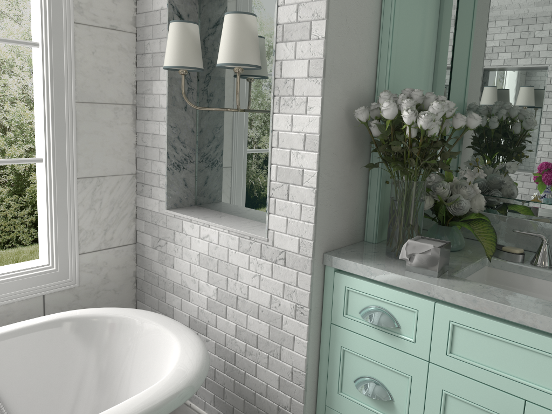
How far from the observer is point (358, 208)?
6.58ft

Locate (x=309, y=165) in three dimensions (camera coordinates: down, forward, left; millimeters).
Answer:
(-79, 1776, -125)

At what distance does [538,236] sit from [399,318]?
0.65 m

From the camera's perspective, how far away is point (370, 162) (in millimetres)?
2013

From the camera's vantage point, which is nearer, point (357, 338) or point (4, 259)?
point (357, 338)

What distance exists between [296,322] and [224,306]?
42 centimetres

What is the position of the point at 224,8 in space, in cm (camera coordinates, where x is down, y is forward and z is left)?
(-85, 227, 24)

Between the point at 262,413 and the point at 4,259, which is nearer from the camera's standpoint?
the point at 262,413

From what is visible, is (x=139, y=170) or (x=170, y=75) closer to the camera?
(x=170, y=75)

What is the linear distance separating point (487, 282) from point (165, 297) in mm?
1547

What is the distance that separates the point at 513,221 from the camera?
6.73 ft

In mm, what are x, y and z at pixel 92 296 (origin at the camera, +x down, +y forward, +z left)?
(570, 2480, 953)

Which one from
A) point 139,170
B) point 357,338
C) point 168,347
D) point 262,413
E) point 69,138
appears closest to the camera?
point 357,338

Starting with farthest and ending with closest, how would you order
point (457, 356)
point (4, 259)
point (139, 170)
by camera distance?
point (4, 259) → point (139, 170) → point (457, 356)

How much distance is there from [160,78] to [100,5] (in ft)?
1.44

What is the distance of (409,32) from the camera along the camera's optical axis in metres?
2.01

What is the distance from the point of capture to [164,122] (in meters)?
2.36

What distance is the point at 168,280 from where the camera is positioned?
8.06 ft

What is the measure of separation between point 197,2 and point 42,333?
5.53 ft

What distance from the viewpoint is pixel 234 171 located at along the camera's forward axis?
232 centimetres

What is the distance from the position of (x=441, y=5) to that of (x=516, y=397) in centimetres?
164

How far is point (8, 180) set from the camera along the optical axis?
6.85 meters

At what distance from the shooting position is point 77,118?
229 centimetres
